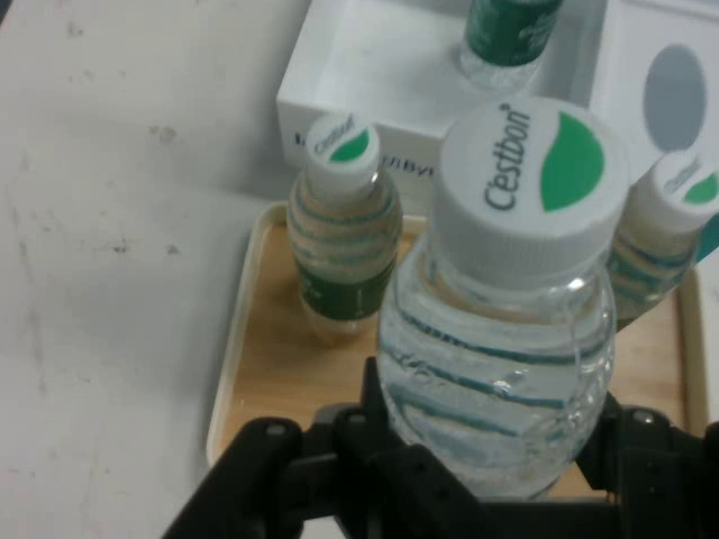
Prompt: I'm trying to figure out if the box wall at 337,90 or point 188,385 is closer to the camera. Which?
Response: Of the box wall at 337,90 and point 188,385, the lower depth value goes to point 188,385.

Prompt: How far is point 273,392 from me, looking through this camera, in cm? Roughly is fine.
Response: In camera coordinates, point 273,392 has a depth of 44 centimeters.

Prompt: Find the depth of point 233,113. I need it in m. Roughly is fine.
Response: Point 233,113 has a depth from the camera of 0.53 meters.

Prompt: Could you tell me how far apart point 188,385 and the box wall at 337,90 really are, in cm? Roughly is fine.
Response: Point 188,385 and the box wall at 337,90 sit about 25 centimeters from each other.

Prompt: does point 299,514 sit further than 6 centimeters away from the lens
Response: Yes.

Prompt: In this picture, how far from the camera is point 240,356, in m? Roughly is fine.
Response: From the lens, point 240,356 is about 0.45 meters away.

